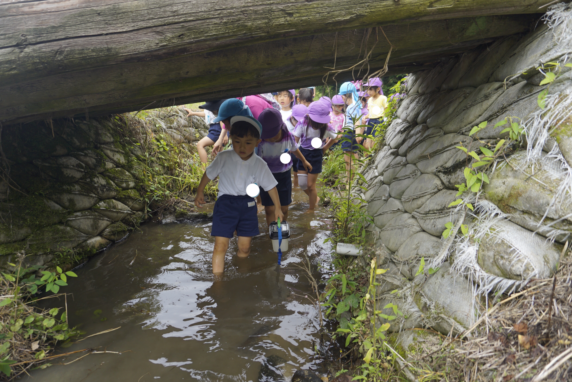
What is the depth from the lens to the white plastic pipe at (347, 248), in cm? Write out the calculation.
Opposite edges: (336, 248), (362, 251)
Physical size across the line of sight ≈ 25.9 cm
Size in pixels = √((362 - 336)² + (251 - 248)²) = 26 px
Focal length ≈ 310 px
Depth = focal length · physical size / size in pixels = 310 · 25.9 / 26 = 308.8 cm
